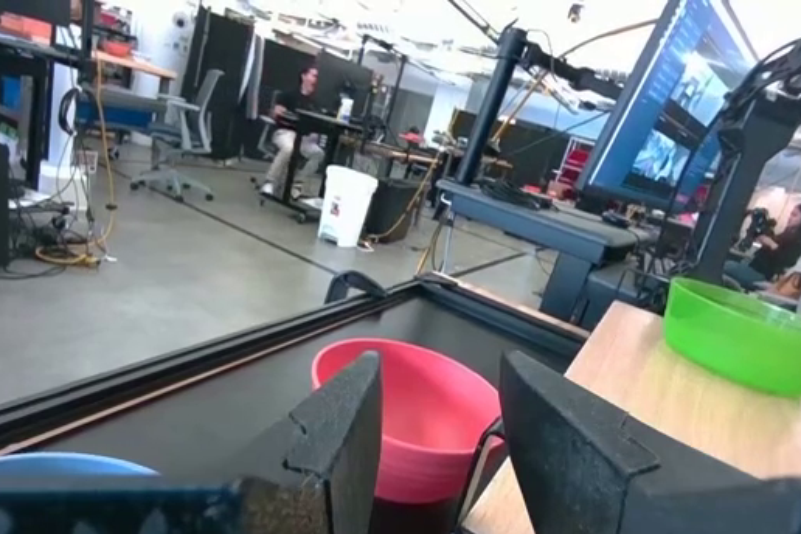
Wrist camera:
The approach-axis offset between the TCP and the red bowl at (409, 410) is 0.268 meters.
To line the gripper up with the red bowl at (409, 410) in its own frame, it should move 0.001 meters to the left and 0.190 meters down.
